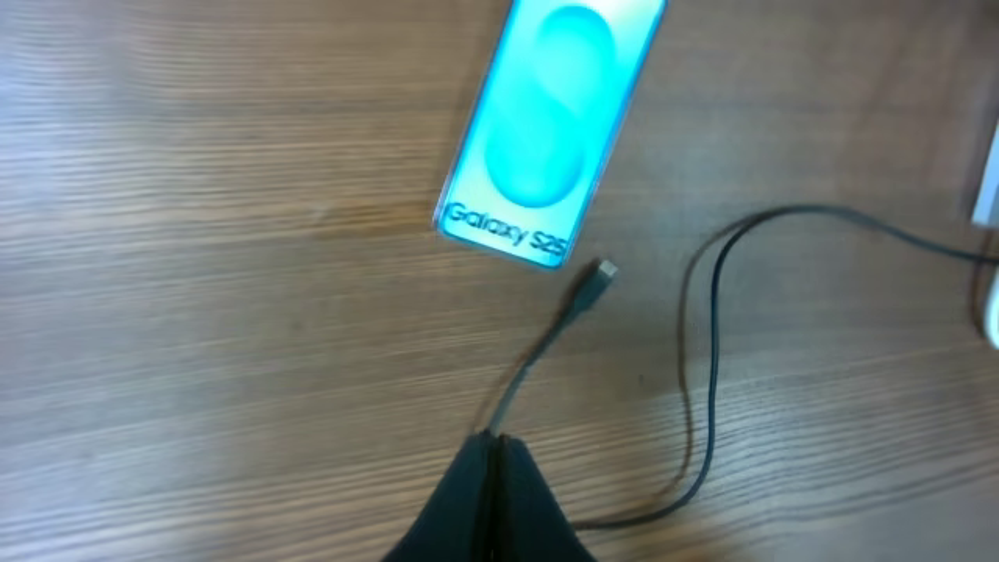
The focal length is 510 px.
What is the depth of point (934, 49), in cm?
29.6
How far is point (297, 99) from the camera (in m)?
0.212
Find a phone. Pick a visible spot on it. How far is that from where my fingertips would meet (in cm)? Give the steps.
Where the fingertips would meet: pixel (495, 462), depth ≈ 9.5 cm
Phone: pixel (573, 44), depth ≈ 23.1 cm
Ahead = object depth − fingertip depth = 23.1 − 9.5 = 13.6 cm
Right of the fingertips ≈ 3.4 cm
Down from the fingertips ≈ -14.3 cm
Straight-line distance = √(ahead² + right² + down²) = √(13.6² + 3.4² + (-14.3)²) = 20.0 cm
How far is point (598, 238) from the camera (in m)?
0.269
